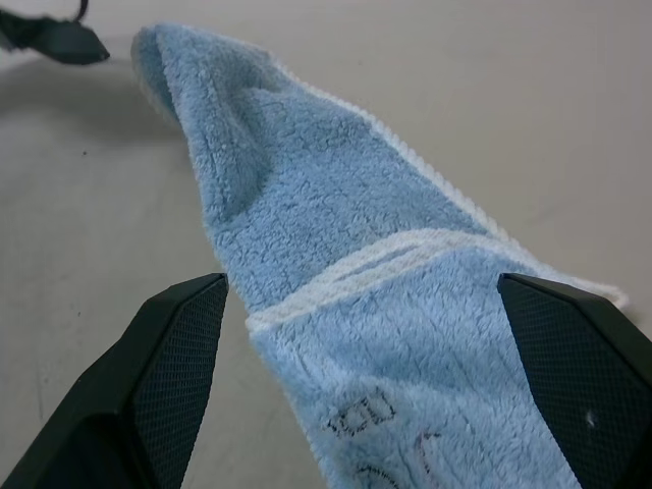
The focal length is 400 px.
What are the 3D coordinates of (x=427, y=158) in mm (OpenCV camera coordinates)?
(59, -47, 222)

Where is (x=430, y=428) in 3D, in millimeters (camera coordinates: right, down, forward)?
(33, 55, 118)

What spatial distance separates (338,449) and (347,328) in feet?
0.13

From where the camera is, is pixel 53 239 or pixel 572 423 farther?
pixel 53 239

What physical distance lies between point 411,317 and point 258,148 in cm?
12.1

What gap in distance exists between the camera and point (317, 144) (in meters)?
0.22

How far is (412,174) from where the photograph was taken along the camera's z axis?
0.669 feet

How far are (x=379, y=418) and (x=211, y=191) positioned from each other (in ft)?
0.41

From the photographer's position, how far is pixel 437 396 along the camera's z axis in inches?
4.94

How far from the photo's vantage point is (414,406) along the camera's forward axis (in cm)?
12.3

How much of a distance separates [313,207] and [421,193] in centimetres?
5.3

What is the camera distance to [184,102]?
7.76 inches

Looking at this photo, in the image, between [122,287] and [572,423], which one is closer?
[572,423]

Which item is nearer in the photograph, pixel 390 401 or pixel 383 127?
pixel 390 401

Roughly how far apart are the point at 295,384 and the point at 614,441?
0.09m

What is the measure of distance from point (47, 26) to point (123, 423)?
1.044 feet

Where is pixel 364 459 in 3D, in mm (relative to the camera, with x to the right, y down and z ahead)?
(12, 62, 114)

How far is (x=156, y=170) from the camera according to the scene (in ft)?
0.81

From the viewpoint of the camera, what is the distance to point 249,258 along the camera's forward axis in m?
0.18

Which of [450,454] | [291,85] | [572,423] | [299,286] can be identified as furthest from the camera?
[291,85]

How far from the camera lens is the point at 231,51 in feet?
0.73

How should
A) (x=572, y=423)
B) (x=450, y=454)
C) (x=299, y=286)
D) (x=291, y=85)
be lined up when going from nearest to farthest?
(x=572, y=423) → (x=450, y=454) → (x=299, y=286) → (x=291, y=85)

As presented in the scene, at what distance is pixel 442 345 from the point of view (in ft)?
0.45
